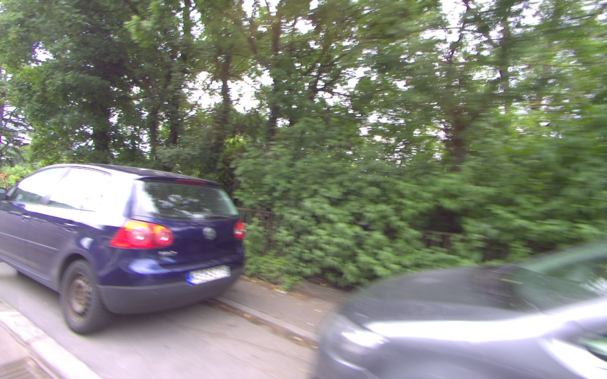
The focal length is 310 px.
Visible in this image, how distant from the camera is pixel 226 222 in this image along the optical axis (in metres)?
3.39

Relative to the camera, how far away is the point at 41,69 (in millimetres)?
7657

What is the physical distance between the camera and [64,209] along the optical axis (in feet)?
10.1

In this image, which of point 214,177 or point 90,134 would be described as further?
point 90,134

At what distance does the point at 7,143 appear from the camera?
21.0 metres

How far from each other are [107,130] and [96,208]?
559cm

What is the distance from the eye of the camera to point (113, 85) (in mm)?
8494

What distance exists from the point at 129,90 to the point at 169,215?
23.5 ft

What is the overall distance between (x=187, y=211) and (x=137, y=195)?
0.83 m

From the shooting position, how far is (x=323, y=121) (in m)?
5.43

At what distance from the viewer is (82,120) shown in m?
6.61

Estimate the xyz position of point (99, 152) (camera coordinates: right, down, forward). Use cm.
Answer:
(-492, -105, 748)

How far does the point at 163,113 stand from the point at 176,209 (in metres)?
4.66

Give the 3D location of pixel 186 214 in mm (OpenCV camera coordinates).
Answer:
(-1206, 161, 3173)

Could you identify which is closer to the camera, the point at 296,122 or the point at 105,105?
the point at 296,122

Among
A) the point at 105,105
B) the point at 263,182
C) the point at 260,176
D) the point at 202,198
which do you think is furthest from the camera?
the point at 105,105

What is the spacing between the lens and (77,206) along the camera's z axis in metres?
3.23

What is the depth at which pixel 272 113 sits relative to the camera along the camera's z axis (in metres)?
5.49

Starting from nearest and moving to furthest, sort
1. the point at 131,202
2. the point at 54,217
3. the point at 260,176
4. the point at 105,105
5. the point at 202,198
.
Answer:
the point at 131,202, the point at 54,217, the point at 202,198, the point at 260,176, the point at 105,105

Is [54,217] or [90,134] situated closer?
[54,217]

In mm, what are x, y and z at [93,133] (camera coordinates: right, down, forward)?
(-5160, -1523, 7618)

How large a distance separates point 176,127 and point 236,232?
187 inches

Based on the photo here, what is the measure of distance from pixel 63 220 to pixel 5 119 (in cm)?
2423
